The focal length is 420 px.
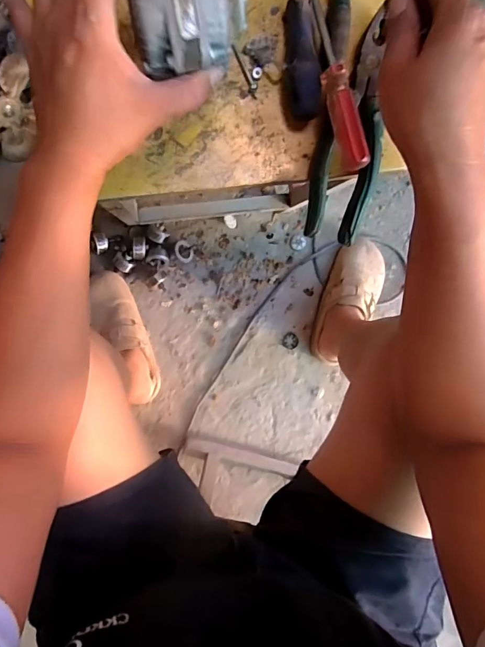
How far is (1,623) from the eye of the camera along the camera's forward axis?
0.20 metres

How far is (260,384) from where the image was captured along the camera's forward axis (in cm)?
83.9

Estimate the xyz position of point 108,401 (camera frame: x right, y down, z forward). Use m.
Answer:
(-0.128, 0.074, 0.399)

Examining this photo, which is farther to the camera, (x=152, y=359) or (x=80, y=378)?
(x=152, y=359)

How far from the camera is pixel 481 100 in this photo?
26.1cm

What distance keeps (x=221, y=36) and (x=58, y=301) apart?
0.680 ft

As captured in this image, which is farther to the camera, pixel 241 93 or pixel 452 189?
pixel 241 93

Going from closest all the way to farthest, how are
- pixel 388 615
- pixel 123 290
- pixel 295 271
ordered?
1. pixel 388 615
2. pixel 123 290
3. pixel 295 271

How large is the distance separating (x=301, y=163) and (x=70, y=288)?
0.23 meters

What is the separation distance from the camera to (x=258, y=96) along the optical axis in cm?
36.8

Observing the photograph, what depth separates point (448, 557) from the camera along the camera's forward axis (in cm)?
27.0

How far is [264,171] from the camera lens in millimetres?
379

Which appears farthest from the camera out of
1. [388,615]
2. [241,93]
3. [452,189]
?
[388,615]

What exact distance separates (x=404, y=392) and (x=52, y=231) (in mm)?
280

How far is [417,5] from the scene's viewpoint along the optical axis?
28.0 cm

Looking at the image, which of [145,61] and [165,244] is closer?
[145,61]

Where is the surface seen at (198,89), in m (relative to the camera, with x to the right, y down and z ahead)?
(-0.031, -0.160, 0.281)

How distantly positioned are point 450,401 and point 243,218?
588mm

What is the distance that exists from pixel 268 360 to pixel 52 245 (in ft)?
1.98

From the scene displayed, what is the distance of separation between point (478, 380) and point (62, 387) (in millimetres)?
281

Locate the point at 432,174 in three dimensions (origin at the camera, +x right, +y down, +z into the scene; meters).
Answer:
(0.117, -0.092, 0.261)

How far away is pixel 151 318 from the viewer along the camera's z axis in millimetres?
799

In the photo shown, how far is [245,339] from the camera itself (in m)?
0.83
